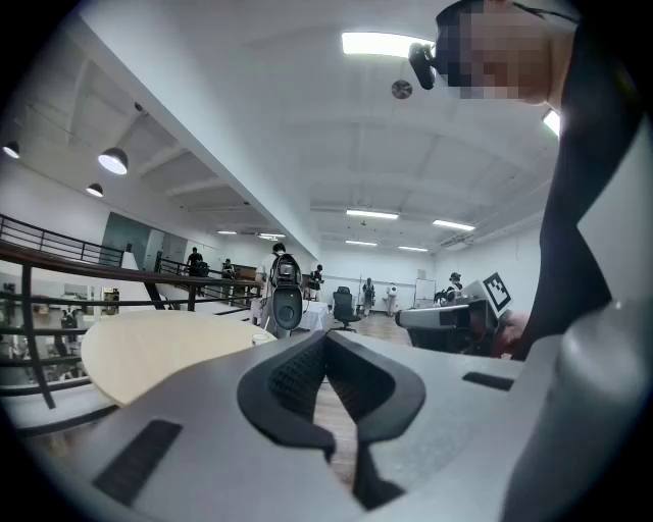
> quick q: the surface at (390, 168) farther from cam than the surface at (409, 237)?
no
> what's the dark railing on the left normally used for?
it's there to keep people from falling over the edge.
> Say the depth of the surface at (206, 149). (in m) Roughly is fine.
1.0
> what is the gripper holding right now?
nothing, it's empty
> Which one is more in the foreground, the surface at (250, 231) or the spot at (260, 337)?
spot at (260, 337)
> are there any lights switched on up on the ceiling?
yes, several ceiling lights are on.
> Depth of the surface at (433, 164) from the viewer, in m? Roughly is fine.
2.5
